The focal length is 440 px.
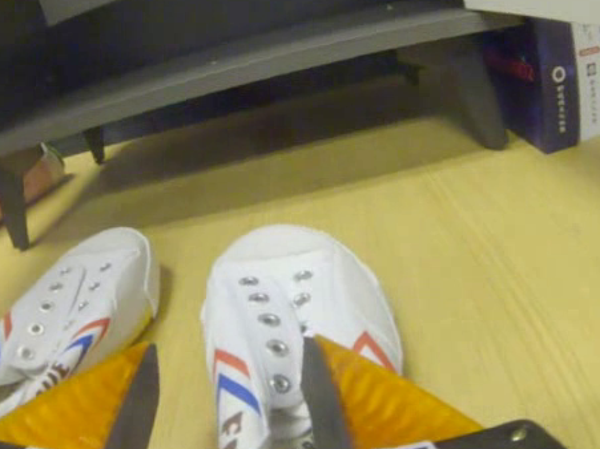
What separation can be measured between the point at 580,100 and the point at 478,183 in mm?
125

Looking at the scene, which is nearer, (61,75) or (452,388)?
(452,388)

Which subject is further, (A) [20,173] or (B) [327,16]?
(B) [327,16]

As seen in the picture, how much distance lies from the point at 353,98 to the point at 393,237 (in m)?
0.32

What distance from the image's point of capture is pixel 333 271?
7.73 inches

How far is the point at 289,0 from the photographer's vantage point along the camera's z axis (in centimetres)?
47.8

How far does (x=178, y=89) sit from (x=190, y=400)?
8.49 inches

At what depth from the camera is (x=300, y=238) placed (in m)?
0.22

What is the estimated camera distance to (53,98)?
44.4cm

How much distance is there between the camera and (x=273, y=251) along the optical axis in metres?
0.21

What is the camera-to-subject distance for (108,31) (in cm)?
47.5

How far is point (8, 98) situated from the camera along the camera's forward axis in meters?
0.36

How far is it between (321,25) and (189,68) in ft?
0.48

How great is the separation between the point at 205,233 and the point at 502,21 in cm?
28.9

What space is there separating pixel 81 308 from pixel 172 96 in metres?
0.17

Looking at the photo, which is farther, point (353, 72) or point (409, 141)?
point (353, 72)

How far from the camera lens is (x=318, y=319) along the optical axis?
0.580 feet

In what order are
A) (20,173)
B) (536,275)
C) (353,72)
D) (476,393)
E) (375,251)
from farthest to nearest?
1. (353,72)
2. (20,173)
3. (375,251)
4. (536,275)
5. (476,393)

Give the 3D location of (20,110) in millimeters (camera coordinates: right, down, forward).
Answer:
(-306, -136, 381)

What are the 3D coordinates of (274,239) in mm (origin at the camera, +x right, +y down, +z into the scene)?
(-13, 9, 221)

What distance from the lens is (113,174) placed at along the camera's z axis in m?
0.48

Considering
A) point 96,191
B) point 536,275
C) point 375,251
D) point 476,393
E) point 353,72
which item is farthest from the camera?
point 353,72

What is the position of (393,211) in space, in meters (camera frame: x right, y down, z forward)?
(0.065, -0.009, 0.293)
